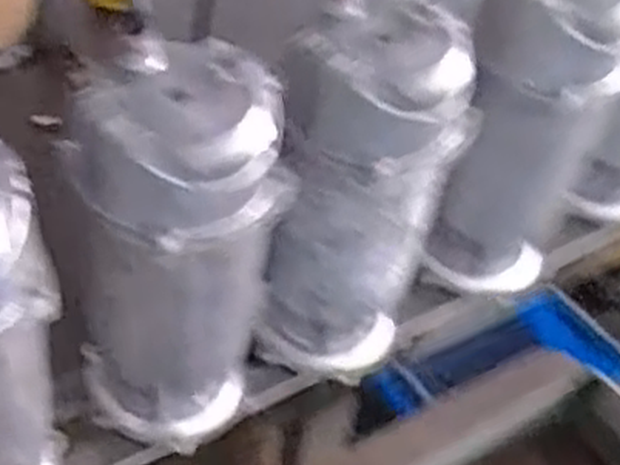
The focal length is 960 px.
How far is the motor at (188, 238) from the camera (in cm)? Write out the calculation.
Opposite edges: (146, 31), (196, 445)
True span ≈ 29.2 cm
Apparent span = √((196 − 146)² + (445 − 31)²) = 417 px
Distance = focal length × true span / apparent span = 960 × 29.2 / 417 = 67.2 cm
